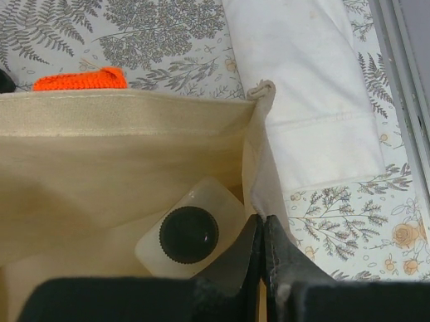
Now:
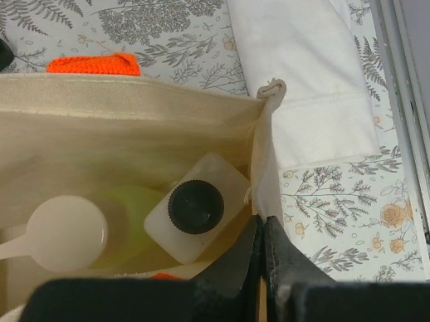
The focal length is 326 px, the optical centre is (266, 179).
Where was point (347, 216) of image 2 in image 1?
[358, 237]
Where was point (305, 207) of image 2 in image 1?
[314, 229]
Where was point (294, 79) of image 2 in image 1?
[296, 99]
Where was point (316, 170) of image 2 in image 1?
[324, 191]
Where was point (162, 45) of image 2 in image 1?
[163, 69]
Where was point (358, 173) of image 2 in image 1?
[367, 192]
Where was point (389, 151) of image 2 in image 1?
[399, 169]
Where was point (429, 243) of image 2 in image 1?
out of view
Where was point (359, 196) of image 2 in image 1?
[370, 216]
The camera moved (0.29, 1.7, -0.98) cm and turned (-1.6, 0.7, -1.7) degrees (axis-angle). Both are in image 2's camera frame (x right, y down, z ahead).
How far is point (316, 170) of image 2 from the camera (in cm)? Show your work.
In image 1: (324, 191)
Lens distortion: small
With the camera's turn undone = (324, 191) rotated by (1.6, -0.7, 1.7) degrees = (320, 184)
Disparity in y = 184 - 170 = 14 px
Pixels from centre = 184 - 179 = 5 px
Depth = (focal length * move down - pixels from centre * move ahead) / disparity = (326 * 1.7 - 5 * (-0.98)) / 14 = (554.2 - (-4.9)) / 14 = 559.1 / 14 = 39.9 cm
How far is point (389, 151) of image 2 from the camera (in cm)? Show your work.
In image 1: (399, 169)
Lens distortion: small
With the camera's turn undone = (399, 169) rotated by (1.6, -0.7, 1.7) degrees = (395, 164)
Disparity in y = 164 - 151 = 13 px
Pixels from centre = 164 - 179 = -15 px
Depth = (focal length * move down - pixels from centre * move ahead) / disparity = (326 * 1.7 - (-15) * (-0.98)) / 13 = (554.2 - 14.7) / 13 = 539.5 / 13 = 41.5 cm
